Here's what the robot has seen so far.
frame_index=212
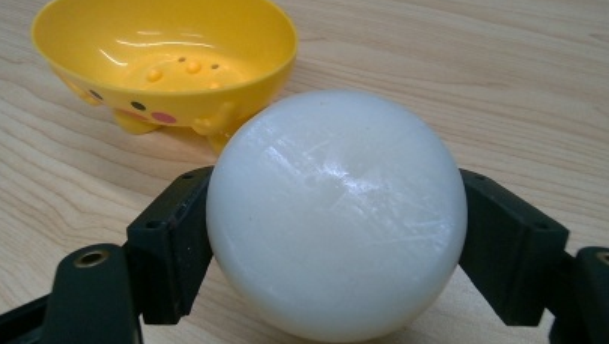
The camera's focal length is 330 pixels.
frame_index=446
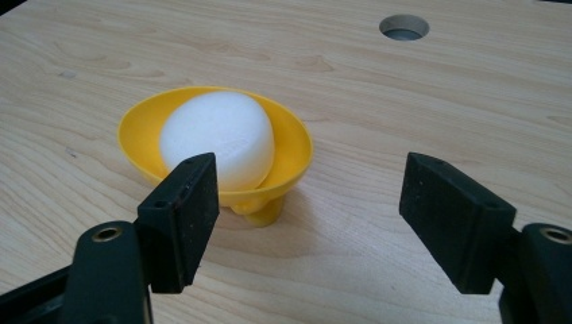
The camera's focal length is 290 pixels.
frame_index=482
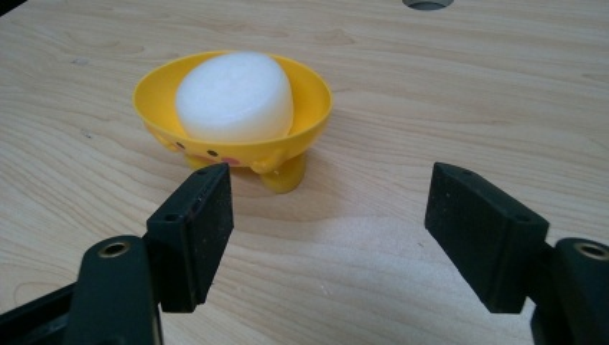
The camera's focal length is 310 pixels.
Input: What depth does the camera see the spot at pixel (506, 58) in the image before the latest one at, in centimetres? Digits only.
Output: 26.5
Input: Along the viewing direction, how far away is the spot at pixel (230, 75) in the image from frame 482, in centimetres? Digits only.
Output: 17.1
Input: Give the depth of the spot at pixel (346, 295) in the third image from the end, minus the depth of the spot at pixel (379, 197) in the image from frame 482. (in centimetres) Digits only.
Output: -12.3
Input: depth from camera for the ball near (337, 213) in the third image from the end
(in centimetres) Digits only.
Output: 7.1
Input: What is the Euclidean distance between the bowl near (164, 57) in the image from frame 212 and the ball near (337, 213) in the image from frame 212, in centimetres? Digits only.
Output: 15.5
